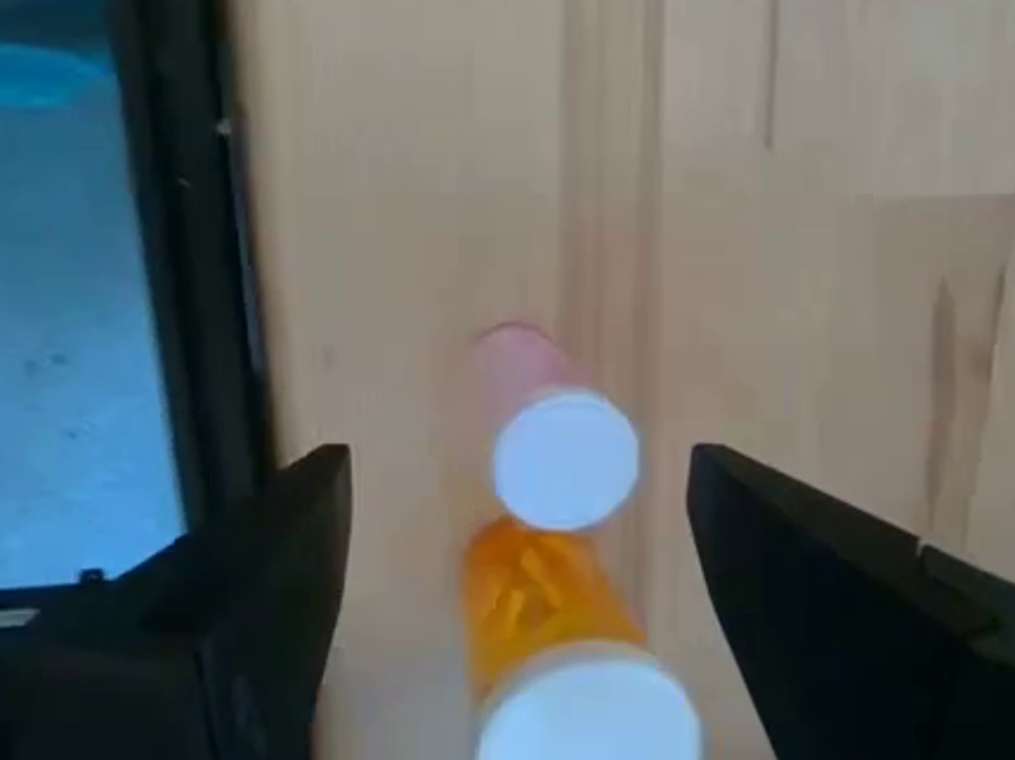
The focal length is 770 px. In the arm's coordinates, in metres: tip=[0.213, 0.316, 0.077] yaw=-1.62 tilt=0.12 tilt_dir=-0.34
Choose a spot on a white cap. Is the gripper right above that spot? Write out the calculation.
White cap: pixel (565, 459)
Where the gripper would land: (510, 413)
Gap right in the image ≈ 0.009 m
Gap up in the image ≈ -0.008 m
Image right, in the arm's axes = (cos(yaw), sin(yaw)) = (cos(-1.62), sin(-1.62)) = (-0.049, -0.999)
Image up, in the arm's axes = (-sin(yaw), cos(yaw)) = (0.999, -0.049)
Move = gap right × image right + gap up × image up = 0.009 × (-0.049, -0.999) + (-0.008) × (0.999, -0.049) = (-0.008, -0.009) m
New position = tip + move = (0.213, 0.316) + (-0.008, -0.009) = (0.205, 0.307) m
Length of the move = √((-0.008)² + (-0.009)²) = 0.012 m
Lined up (within 0.02 m)? 0.012 < 0.02, so yes
